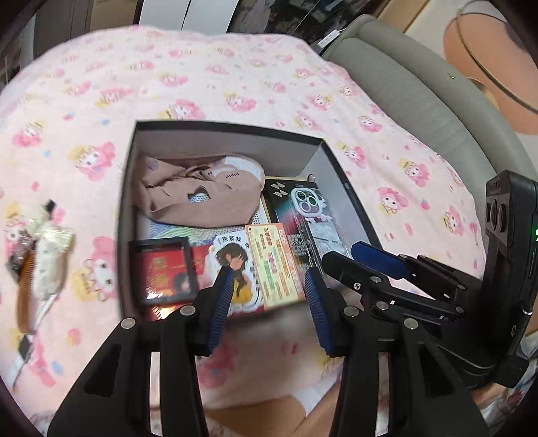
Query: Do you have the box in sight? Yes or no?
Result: Yes
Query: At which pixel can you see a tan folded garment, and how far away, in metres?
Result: (198, 192), 0.253 m
